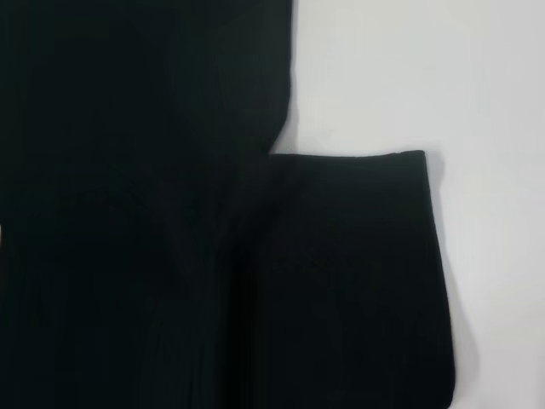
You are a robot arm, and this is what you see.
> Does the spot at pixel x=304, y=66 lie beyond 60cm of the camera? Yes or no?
No.
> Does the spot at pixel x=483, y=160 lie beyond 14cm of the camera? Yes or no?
Yes.
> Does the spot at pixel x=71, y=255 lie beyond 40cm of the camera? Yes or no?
No.
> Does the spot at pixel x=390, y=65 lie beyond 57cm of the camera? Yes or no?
No.
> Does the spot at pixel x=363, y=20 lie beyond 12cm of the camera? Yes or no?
Yes.
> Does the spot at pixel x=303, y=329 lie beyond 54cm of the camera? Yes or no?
No.
